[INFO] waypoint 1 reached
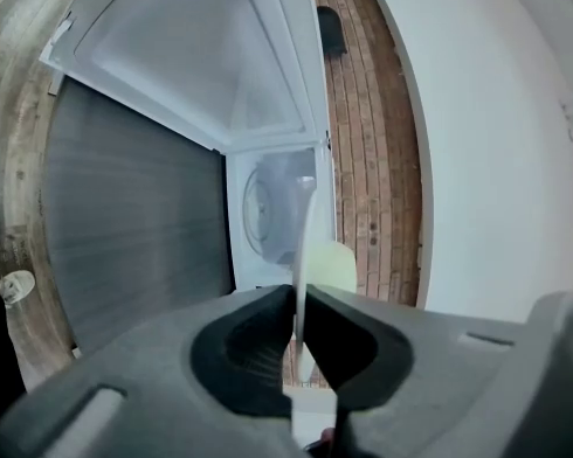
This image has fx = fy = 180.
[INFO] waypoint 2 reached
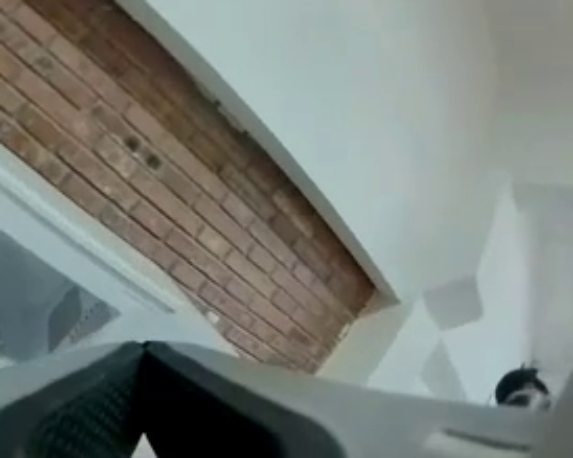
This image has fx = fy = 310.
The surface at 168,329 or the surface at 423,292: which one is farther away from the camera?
From the camera's viewpoint, the farther of the surface at 168,329 and the surface at 423,292 is the surface at 423,292.

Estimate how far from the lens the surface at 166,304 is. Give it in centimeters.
The camera sees the surface at 166,304 at a depth of 30.4cm.

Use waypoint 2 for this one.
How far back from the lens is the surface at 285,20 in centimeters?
The distance from the camera to the surface at 285,20 is 74.6cm.

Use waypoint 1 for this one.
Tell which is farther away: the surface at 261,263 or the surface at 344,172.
Ranking the surface at 261,263 and the surface at 344,172 by depth, the farther comes out as the surface at 344,172.

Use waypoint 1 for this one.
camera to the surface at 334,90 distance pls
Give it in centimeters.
The estimated depth of the surface at 334,90 from the camera is 70.9cm.

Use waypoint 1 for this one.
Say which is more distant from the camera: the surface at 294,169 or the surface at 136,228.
Measured from the camera, the farther of the surface at 294,169 and the surface at 136,228 is the surface at 294,169.

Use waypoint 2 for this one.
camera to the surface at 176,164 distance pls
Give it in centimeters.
The camera depth at the surface at 176,164 is 76.7cm.

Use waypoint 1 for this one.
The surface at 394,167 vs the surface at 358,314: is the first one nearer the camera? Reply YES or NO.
NO

